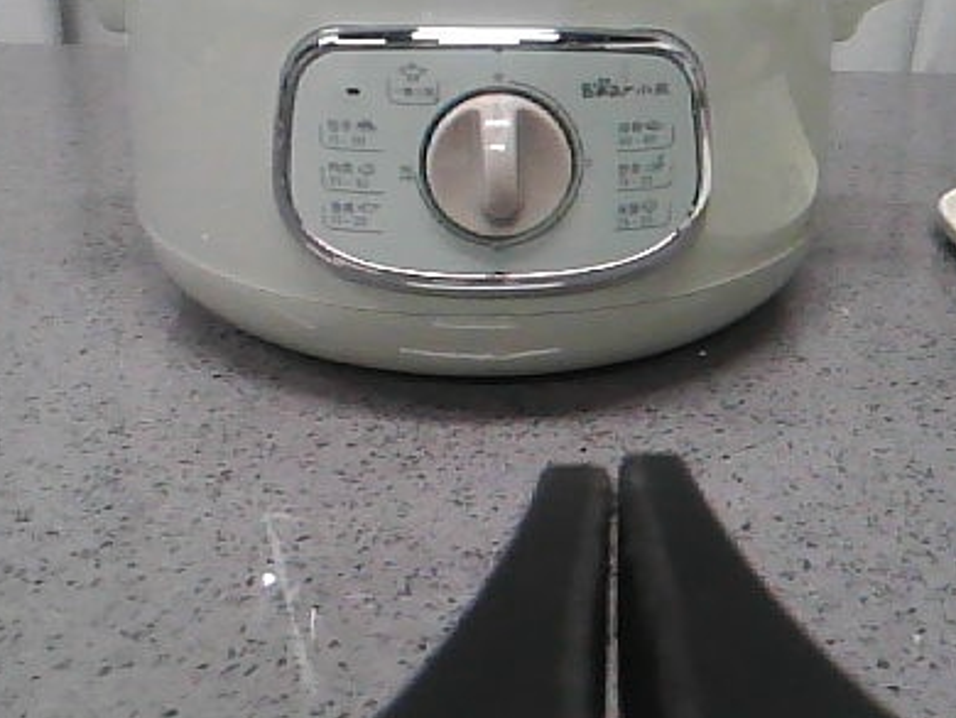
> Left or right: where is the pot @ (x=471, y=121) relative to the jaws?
left
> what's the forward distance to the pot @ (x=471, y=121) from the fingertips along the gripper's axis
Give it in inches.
8.1
